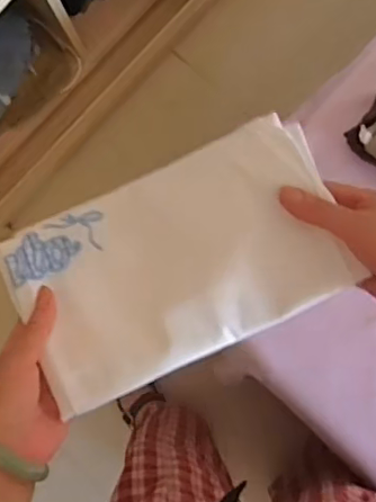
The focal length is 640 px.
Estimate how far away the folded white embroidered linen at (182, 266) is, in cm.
47.7
